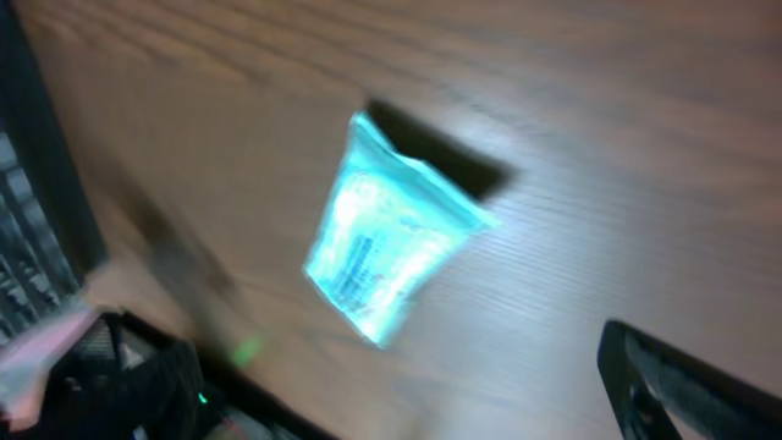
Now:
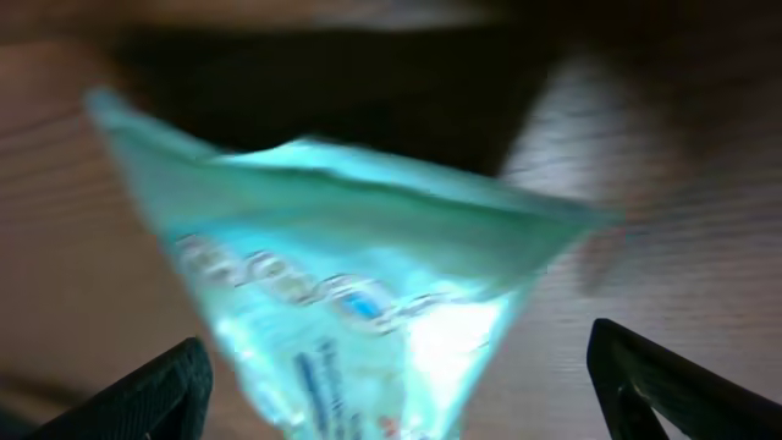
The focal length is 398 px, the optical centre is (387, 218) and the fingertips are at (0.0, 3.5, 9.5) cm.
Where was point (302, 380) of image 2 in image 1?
[351, 250]
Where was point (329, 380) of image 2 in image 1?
[363, 251]
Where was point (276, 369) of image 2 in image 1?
[344, 241]
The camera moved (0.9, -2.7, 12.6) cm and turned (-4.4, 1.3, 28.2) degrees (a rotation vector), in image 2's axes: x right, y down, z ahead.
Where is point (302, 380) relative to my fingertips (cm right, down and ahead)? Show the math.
Match in image 1: (351, 250)
Lens distortion: small
Corrected for the turn = (351, 250) rotated by (4.4, -1.3, -28.2) degrees = (354, 236)
Disparity in y = 236 - 380 = -144 px
Pixels from centre = 236 - 218 = 18 px
Depth = (focal length × move down - pixels from centre × move ahead) / disparity = (398 × (-2.7) - 18 × 12.6) / (-144) = (-1074.6 - 226.8) / (-144) = -1301.4 / (-144) = 9.0 cm
Right of the camera = (x - centre x) × depth / focal length = (302 - 387) × 9.0 / 398 = -1.9 cm
Down from the camera = (y - centre y) × depth / focal length = (380 - 218) × 9.0 / 398 = 3.7 cm
Offset = (right, down, depth) - fingertips = (-1.9, 3.7, 9.0) - (0.0, 3.5, 9.5) = (-1.9, 0.2, -0.5) cm
Would the fingertips close on that exact spot? yes
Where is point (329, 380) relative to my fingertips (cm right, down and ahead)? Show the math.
Match in image 1: (363, 251)
Lens distortion: small
Corrected for the turn = (363, 251) rotated by (4.4, -1.3, -28.2) degrees = (365, 231)
Disparity in y = 231 - 380 = -149 px
Pixels from centre = 231 - 218 = 13 px
Depth = (focal length × move down - pixels from centre × move ahead) / disparity = (398 × (-2.7) - 13 × 12.6) / (-149) = (-1074.6 - 163.8) / (-149) = -1238.4 / (-149) = 8.3 cm
Right of the camera = (x - centre x) × depth / focal length = (329 - 387) × 8.3 / 398 = -1.2 cm
Down from the camera = (y - centre y) × depth / focal length = (380 - 218) × 8.3 / 398 = 3.4 cm
Offset = (right, down, depth) - fingertips = (-1.2, 3.4, 8.3) - (0.0, 3.5, 9.5) = (-1.2, -0.1, -1.2) cm
Would the fingertips close on that exact spot? yes
